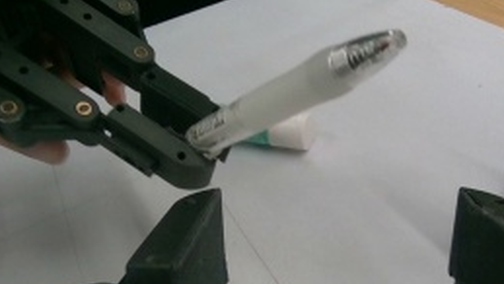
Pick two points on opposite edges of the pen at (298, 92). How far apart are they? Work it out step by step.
Physical size ≈ 1.0 cm
Opposite edges: (287, 72), (307, 107)
Apparent size = √((307 − 287)² + (107 − 72)²) = 40 px
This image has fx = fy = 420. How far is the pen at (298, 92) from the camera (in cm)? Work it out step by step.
Distance from the camera = focal length × physical size ÷ apparent size = 420 × 1.0 ÷ 40 = 10.5 cm
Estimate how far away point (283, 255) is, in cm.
23.5
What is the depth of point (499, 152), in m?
0.270
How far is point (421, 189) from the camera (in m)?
0.256
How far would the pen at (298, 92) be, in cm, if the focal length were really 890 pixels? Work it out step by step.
Distance from the camera = focal length × physical size ÷ apparent size = 890 × 1.0 ÷ 40 = 22.2 cm
